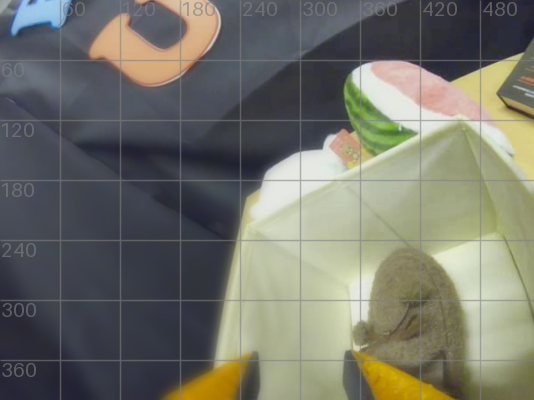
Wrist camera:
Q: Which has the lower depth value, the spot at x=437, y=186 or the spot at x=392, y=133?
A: spot at x=437, y=186
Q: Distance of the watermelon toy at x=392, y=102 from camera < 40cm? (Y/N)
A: Y
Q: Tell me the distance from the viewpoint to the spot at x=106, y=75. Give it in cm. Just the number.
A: 57.0
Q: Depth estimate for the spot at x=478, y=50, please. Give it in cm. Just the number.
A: 41.1
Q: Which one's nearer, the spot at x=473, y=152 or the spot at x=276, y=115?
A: spot at x=473, y=152
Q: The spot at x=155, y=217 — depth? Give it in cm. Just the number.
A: 75.6
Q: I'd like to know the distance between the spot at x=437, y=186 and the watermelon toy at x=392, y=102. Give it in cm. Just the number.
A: 14.1
